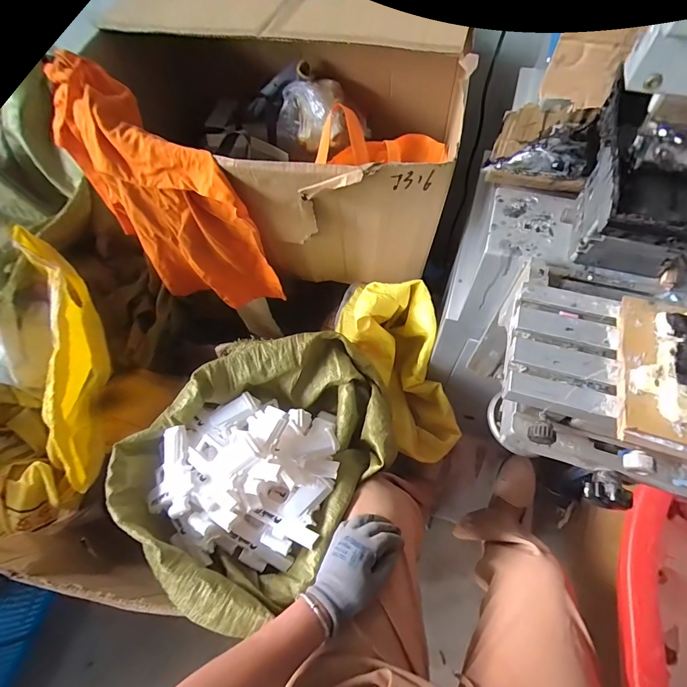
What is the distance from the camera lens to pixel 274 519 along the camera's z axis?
0.568 meters

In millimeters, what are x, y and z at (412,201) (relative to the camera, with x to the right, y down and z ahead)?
(113, -232, 610)

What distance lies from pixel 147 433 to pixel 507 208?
0.638m

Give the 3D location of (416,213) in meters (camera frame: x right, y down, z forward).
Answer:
(0.123, -0.220, 0.631)

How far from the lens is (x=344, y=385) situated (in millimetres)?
689

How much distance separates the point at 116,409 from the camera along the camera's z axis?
0.794 m

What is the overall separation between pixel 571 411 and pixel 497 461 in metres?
0.785

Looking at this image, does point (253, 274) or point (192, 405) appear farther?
point (253, 274)

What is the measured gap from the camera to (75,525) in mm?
771

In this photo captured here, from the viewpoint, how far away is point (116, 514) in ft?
1.726

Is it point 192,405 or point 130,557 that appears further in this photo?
point 130,557

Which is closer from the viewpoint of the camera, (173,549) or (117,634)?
(173,549)

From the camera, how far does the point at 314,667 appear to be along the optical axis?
45.8 centimetres

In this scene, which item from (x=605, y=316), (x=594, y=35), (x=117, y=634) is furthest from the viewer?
(x=117, y=634)

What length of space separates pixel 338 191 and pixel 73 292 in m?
0.568

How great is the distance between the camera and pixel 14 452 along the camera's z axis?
851mm

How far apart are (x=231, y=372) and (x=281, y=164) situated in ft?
1.153

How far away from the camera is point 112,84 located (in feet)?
2.036

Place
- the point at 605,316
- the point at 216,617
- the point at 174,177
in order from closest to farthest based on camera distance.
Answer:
the point at 605,316 → the point at 216,617 → the point at 174,177

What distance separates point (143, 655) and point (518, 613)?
97.8 cm

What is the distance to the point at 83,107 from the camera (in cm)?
57.5

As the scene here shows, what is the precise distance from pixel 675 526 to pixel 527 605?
1.000 ft

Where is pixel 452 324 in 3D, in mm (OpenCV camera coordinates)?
(186, -32, 637)
